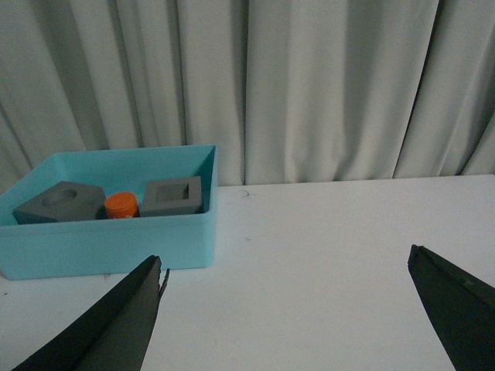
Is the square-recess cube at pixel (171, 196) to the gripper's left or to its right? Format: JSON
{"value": "left"}
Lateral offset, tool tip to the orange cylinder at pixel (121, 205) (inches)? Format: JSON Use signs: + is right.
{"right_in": -7.8}
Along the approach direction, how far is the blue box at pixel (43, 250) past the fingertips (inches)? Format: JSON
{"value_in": 9.6}
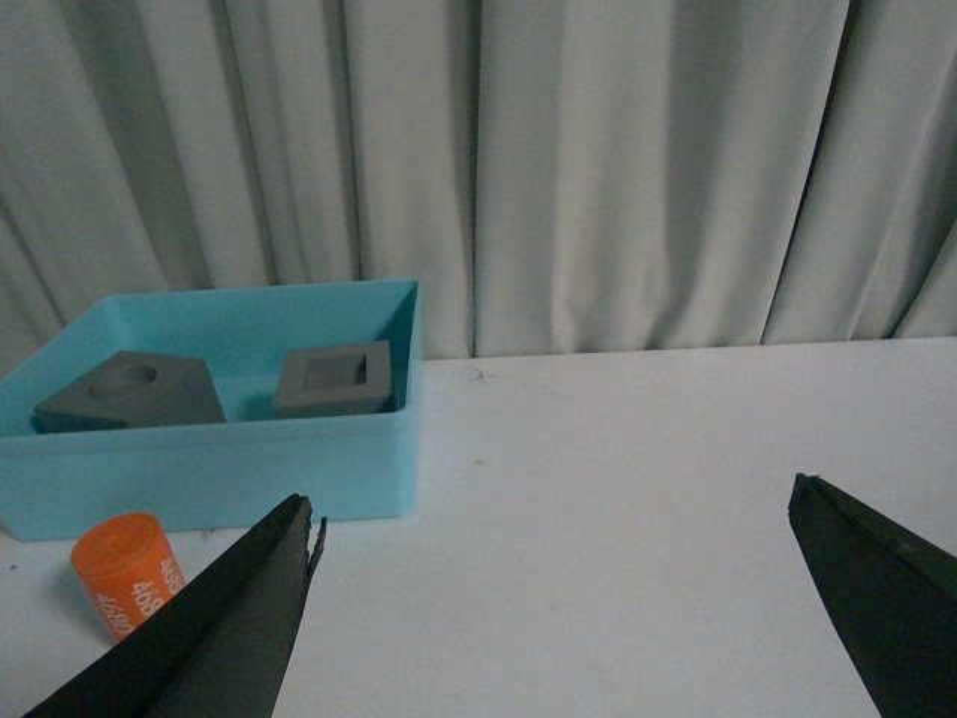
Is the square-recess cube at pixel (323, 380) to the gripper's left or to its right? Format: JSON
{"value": "left"}
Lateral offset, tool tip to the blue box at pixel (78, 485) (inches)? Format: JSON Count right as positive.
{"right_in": -11.6}
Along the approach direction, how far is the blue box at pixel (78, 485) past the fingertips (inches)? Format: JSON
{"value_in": 9.6}
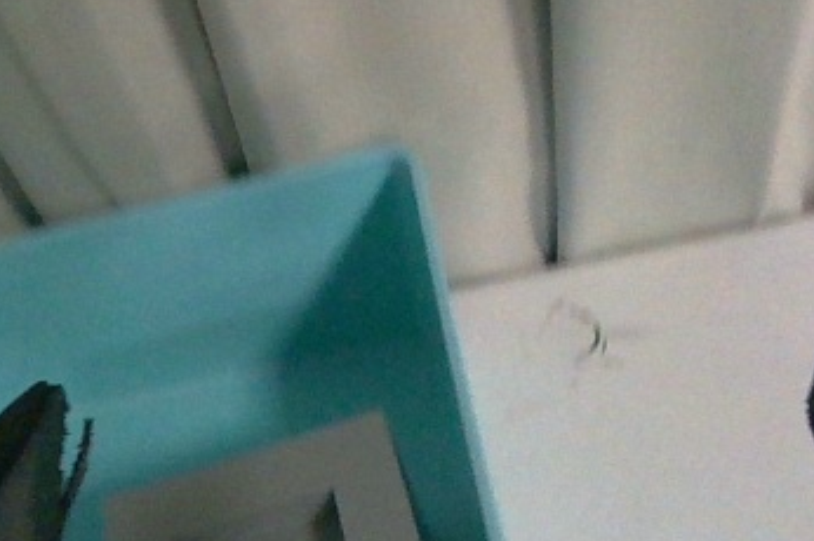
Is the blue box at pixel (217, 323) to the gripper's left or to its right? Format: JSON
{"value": "left"}
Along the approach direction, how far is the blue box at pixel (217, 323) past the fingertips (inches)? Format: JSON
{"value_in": 9.2}
